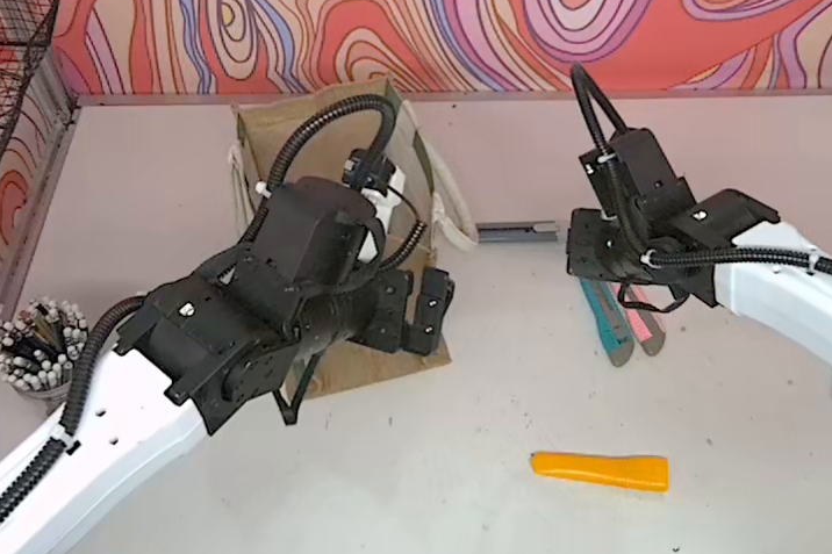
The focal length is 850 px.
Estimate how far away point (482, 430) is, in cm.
91.6
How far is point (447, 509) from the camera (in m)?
0.869
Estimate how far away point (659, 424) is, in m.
0.920
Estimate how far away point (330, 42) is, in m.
1.195
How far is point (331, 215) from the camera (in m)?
0.532
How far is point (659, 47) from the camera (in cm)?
121.4
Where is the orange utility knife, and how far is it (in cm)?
(615, 472), 88.1 cm
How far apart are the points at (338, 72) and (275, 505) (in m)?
0.610
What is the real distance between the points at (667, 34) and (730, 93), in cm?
15.9
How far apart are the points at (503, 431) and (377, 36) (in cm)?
56.5
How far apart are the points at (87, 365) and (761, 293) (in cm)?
43.1
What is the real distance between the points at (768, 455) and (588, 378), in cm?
20.2
